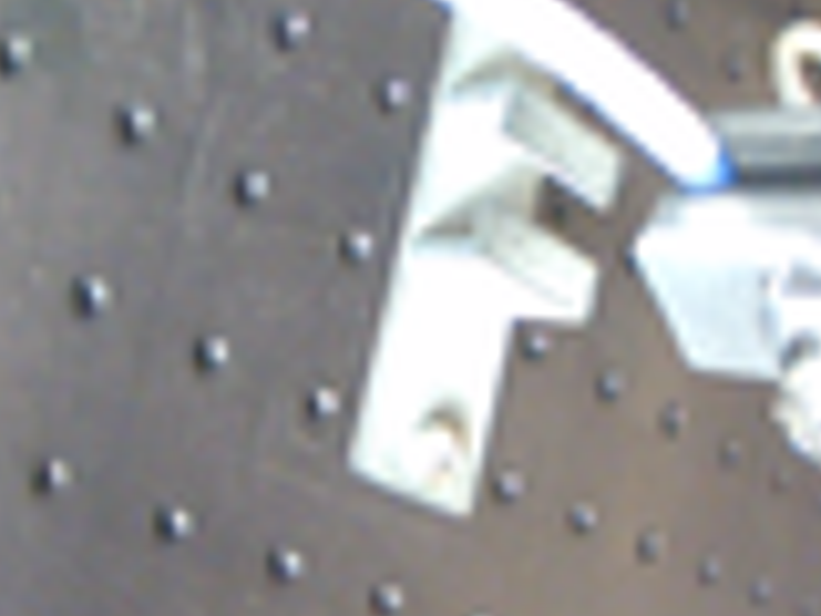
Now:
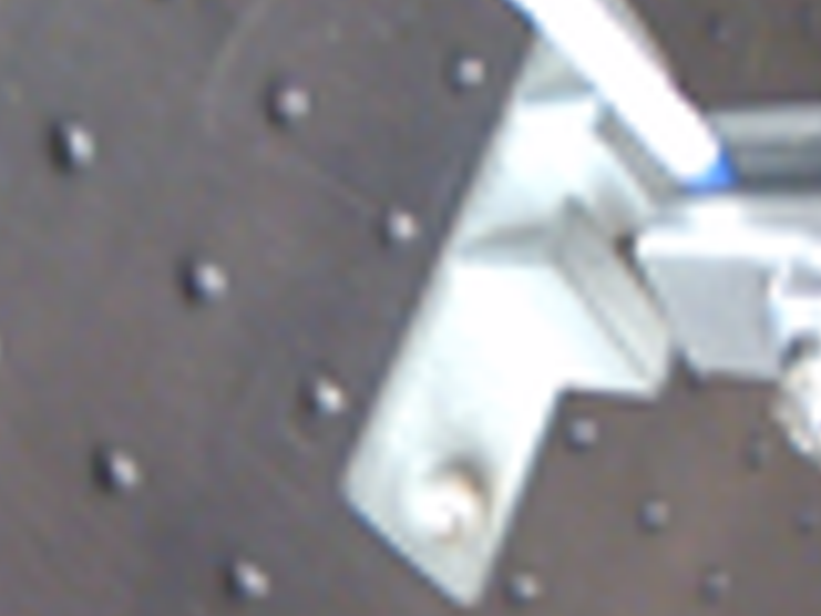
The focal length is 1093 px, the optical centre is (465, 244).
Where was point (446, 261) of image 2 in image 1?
[401, 257]
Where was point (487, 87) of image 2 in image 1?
[412, 100]
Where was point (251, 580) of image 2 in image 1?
[291, 561]
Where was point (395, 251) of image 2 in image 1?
[359, 265]
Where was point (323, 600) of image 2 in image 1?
[348, 555]
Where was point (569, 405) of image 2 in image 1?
[521, 330]
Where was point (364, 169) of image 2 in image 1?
[322, 211]
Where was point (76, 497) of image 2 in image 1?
[147, 554]
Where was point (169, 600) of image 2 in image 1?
[230, 601]
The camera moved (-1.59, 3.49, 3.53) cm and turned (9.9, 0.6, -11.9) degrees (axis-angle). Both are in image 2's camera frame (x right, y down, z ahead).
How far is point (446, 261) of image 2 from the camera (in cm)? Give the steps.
In image 1: (401, 257)
Lens distortion: small
Corrected for the turn = (401, 257) rotated by (-9.9, -0.6, 11.9) degrees = (367, 432)
Shift in y = 432 − 261 = 171 px
Pixels from centre = 432 − 244 = 188 px
Depth = (focal length × move down − pixels from centre × move ahead) / shift = (1093 × 3.49 − 188 × 3.53) / 171 = (3814.57 − 663.64) / 171 = 3150.93 / 171 = 18.4 cm
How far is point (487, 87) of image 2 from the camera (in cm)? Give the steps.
In image 1: (412, 100)
Lens distortion: too large to triangulate
Depth by eye ≈ 19.0 cm
